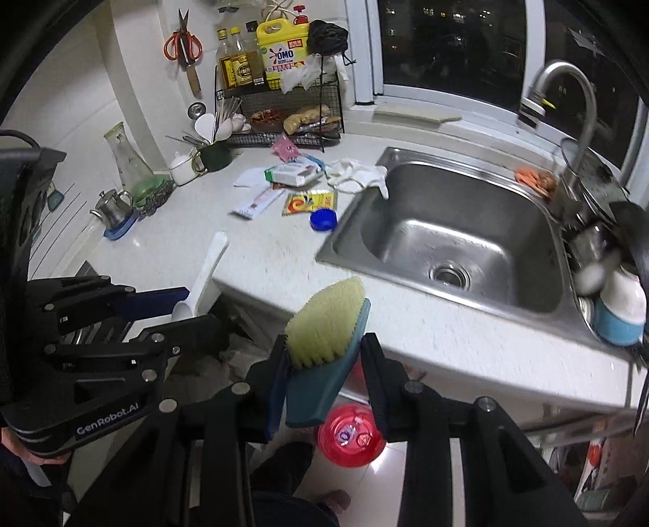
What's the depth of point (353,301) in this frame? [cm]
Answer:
12.6 cm
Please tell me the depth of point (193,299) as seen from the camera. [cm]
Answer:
15.0 cm
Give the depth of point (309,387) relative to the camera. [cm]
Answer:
8.8 cm
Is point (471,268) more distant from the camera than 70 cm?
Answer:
no
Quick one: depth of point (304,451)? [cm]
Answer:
75.7 cm
